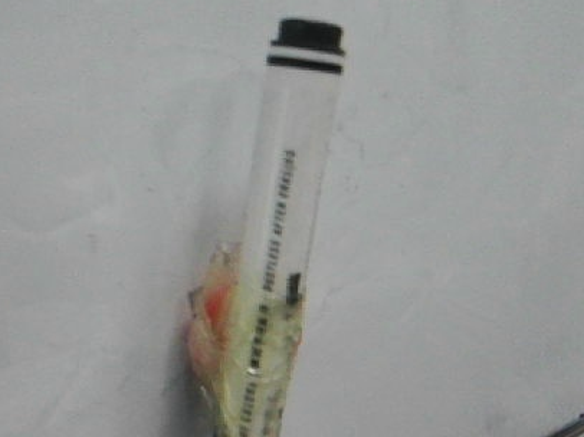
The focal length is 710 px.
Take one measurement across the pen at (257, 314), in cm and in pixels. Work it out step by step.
Actual size ≈ 1.5 cm
Edge pixels: (229, 309), (301, 322)
Size in the image = √((301 − 229)² + (322 − 309)²) = 73 px
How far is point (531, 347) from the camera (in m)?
0.234
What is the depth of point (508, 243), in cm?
21.3
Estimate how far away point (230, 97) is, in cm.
15.4
